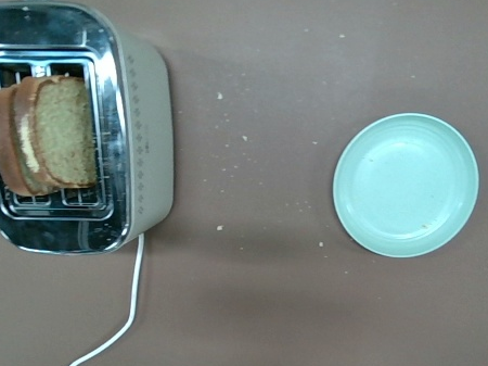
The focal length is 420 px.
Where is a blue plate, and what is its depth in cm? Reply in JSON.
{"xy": [406, 174], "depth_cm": 58.6}
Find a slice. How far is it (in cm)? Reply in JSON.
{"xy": [52, 104], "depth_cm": 38.7}
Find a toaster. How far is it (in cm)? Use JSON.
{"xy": [30, 36], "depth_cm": 39.2}
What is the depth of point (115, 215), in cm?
43.9
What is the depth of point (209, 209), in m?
0.613
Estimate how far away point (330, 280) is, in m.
0.635
